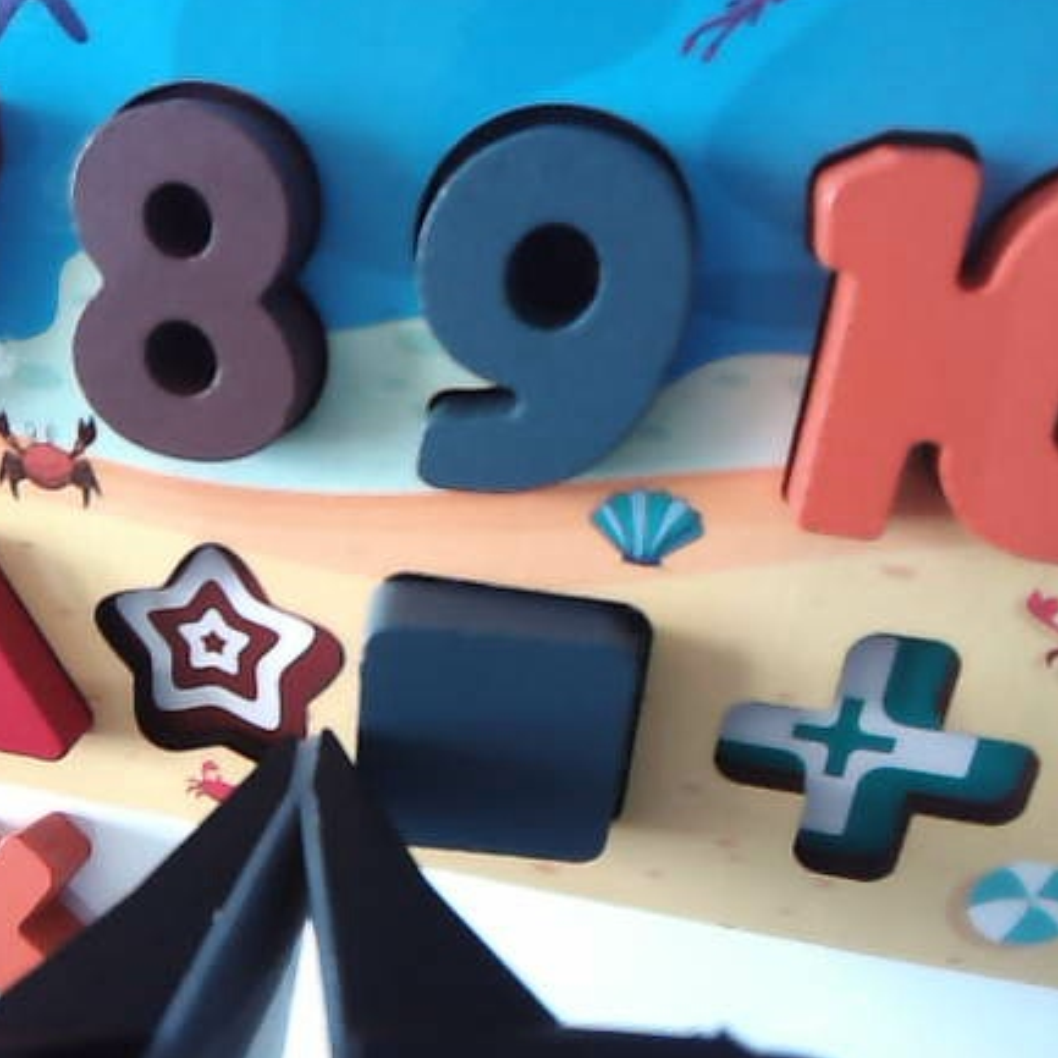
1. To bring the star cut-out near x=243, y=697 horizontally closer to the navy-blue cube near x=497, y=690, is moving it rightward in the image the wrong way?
no
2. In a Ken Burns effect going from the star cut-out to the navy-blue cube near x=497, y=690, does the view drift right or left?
right
